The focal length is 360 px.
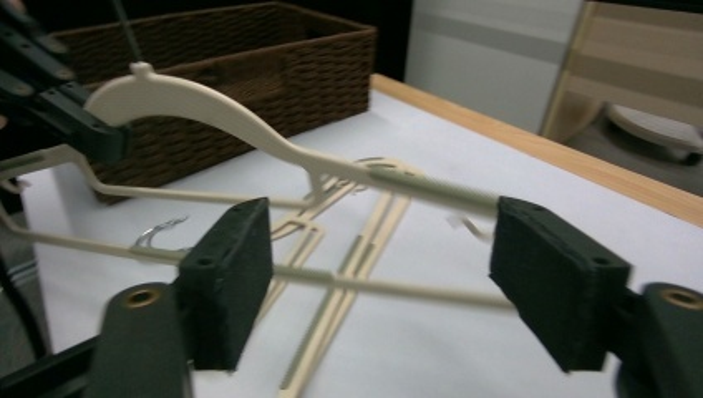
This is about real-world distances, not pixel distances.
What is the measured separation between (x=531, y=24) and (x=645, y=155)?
0.79 metres

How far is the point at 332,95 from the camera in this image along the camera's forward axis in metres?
0.49

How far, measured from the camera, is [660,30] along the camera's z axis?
3.538ft

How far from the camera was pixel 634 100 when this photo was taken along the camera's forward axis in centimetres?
119.9

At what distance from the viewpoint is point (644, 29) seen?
3.623 feet

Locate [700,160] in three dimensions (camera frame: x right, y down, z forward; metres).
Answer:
(1.436, -0.159, 1.471)

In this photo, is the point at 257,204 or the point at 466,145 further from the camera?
the point at 466,145

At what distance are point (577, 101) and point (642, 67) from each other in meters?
0.35

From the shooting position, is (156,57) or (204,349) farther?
(156,57)

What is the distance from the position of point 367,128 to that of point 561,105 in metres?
1.21

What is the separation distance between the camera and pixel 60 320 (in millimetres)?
273

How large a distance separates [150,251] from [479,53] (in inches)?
58.41

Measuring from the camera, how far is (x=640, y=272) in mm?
298

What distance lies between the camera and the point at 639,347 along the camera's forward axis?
0.212ft

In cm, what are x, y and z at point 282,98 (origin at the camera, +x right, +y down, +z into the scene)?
(-8.4, -12.4, 44.7)

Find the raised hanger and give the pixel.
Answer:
[208, 100]

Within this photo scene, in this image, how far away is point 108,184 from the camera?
354mm

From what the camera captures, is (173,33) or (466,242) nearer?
(466,242)
